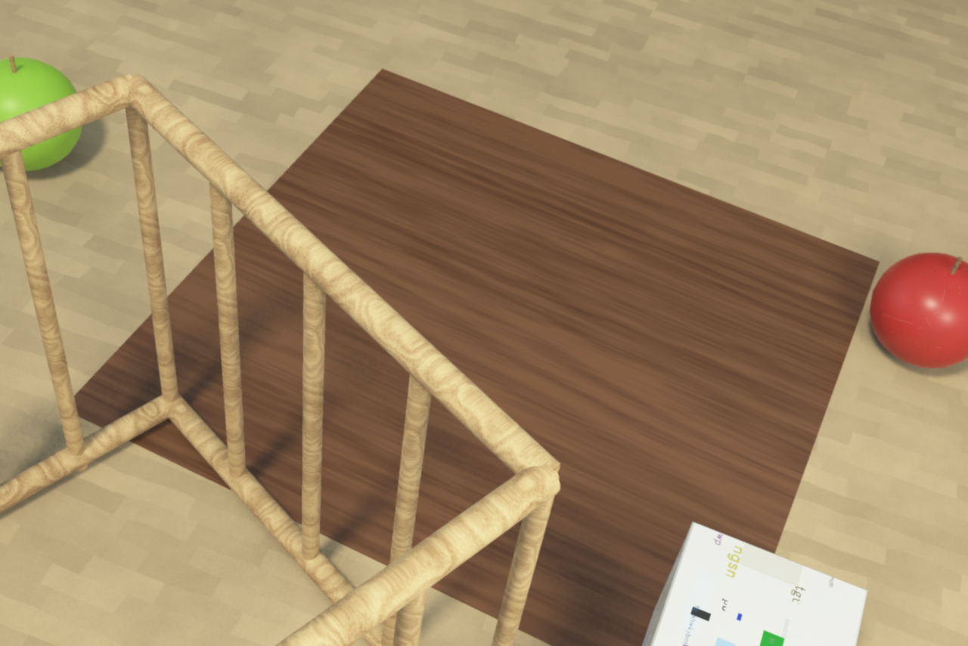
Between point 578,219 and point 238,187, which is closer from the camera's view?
point 238,187

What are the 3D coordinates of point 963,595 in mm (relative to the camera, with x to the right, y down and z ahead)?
(214, 122, 549)

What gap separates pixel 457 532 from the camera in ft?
1.04

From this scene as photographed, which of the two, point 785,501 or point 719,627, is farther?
point 785,501

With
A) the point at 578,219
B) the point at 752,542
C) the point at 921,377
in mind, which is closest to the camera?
the point at 752,542

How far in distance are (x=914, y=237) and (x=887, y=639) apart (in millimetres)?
267

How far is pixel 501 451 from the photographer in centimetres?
34.1

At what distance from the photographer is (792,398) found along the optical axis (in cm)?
61.6

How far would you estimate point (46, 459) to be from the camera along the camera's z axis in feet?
1.74

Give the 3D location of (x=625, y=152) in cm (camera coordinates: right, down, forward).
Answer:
(8.4, -10.1, 73.0)

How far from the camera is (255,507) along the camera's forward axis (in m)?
0.53

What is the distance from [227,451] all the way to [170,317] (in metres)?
0.10

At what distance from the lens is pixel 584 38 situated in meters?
0.80

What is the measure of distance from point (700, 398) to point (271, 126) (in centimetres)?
29.2

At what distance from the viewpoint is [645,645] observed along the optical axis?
479 mm

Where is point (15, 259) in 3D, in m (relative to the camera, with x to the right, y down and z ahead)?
(-0.236, -0.032, 0.620)

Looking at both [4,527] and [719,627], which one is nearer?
[719,627]

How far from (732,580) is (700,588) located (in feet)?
0.04

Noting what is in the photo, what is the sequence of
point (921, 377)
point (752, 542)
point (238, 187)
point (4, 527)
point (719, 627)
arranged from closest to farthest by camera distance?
1. point (238, 187)
2. point (719, 627)
3. point (4, 527)
4. point (752, 542)
5. point (921, 377)

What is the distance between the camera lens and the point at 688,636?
0.44 meters

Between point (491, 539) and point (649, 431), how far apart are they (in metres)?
0.28

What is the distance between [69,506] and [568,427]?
8.96 inches

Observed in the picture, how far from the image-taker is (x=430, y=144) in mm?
715
